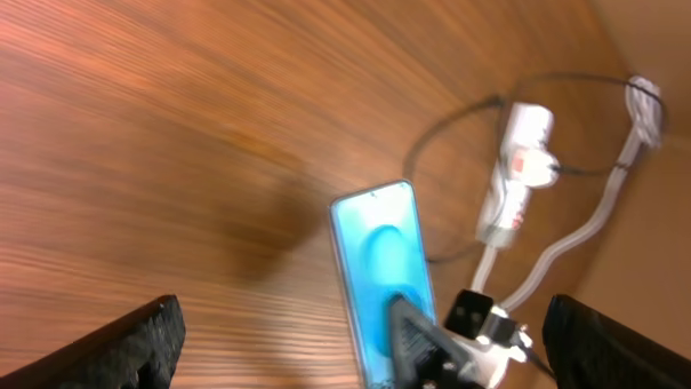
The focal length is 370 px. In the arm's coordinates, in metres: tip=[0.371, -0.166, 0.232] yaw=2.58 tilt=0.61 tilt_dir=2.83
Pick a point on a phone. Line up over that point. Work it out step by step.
Phone: pixel (379, 247)
Going straight down, the gripper lands at: (188, 143)
Offset right in the image: about 0.090 m
Offset up in the image: about -0.057 m
Image right, in the arm's axes = (cos(yaw), sin(yaw)) = (cos(2.58), sin(2.58)) = (-0.846, 0.533)
Image up, in the arm's axes = (-sin(yaw), cos(yaw)) = (-0.533, -0.846)
Move = offset right * image right + offset up * image up = 0.090 * (-0.846, 0.533) + (-0.057) * (-0.533, -0.846) = (-0.046, 0.096) m
Goal = tip + move = (0.371, -0.166) + (-0.046, 0.096) = (0.325, -0.070) m
Length of the move = sqrt((-0.046)^2 + 0.096^2) = 0.106 m
Already lined up (within 0.02 m)? 0.106 >= 0.02, so no
